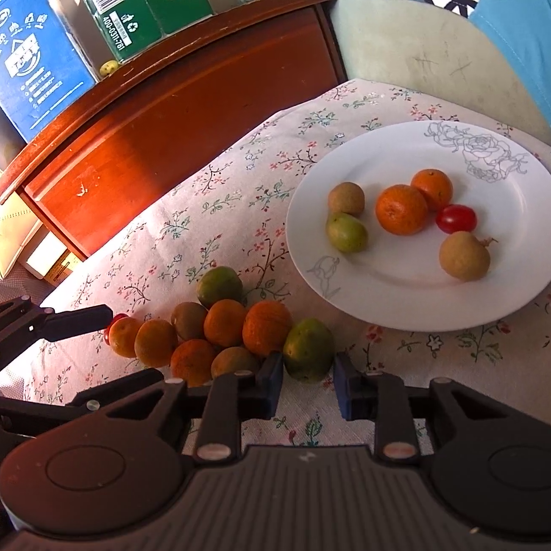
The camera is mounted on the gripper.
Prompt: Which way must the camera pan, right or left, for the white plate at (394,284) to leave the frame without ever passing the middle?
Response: left

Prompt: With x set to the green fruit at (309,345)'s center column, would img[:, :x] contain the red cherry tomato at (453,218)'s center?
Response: no

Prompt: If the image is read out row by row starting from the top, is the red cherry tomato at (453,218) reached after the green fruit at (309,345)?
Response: no

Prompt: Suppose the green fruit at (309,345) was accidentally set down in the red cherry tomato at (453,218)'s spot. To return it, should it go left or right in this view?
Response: left

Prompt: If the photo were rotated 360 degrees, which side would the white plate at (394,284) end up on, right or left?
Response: right

